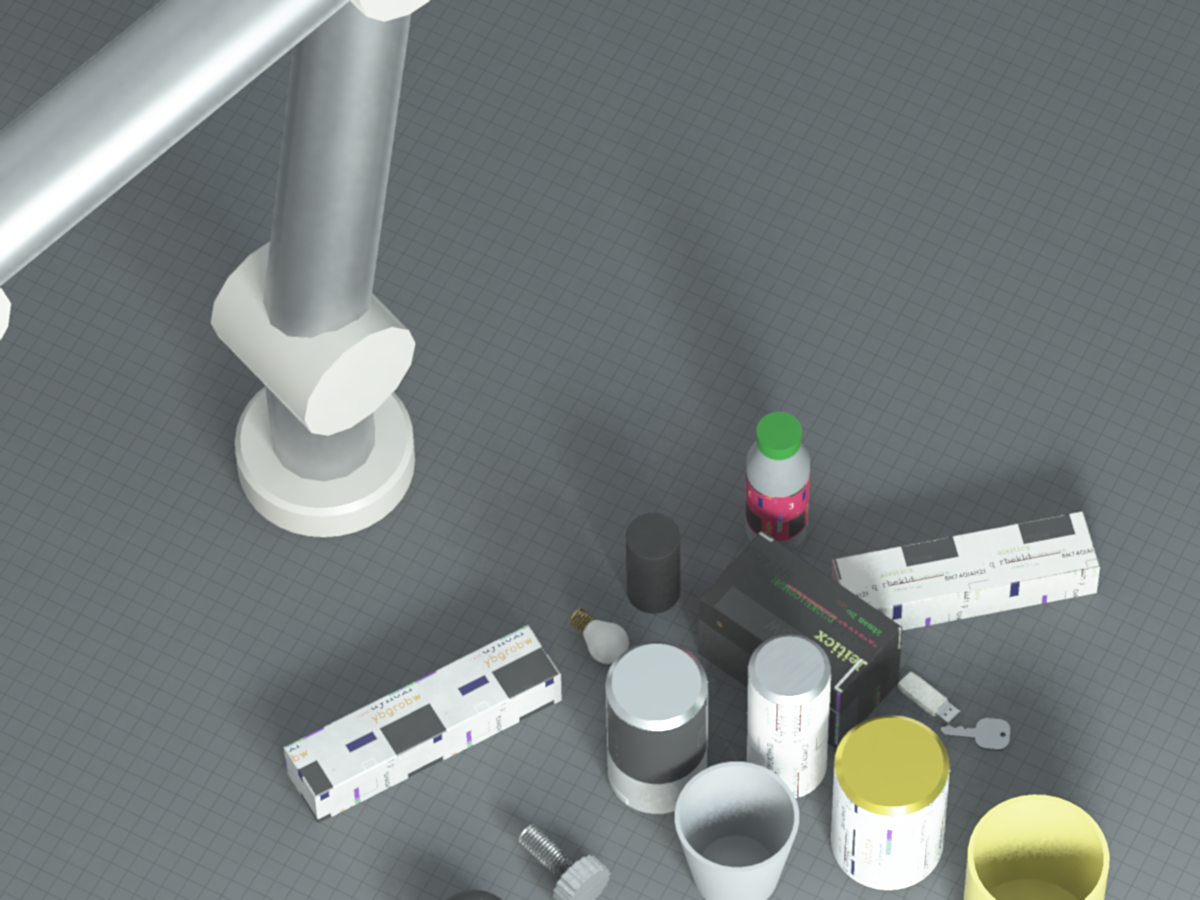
distance camera the box at pixel 422,723
No need to be exact. Say it as you would aloud.
three hundred sixty-four centimetres
The bottle at pixel 778,481 is how far from the camera? No need to be exact. Say it as you would aloud.
three hundred sixty-seven centimetres
Checking: how far is the surface at 91,155 from the box at pixel 422,723? No need to be exact. Say it as you would aloud.
fifty-four centimetres
From where this photo was taken, how far away is the can at pixel 889,802? No need to be exact. Say it as you would aloud.
three hundred fifty-two centimetres
Please tell me the depth of the surface at 189,527 as seen from the camera. No need to be exact. Say it as you would aloud.
three hundred seventy-six centimetres
Depth reading at the surface at 800,443? No need to be exact. Say it as you would aloud.
three hundred sixty-six centimetres
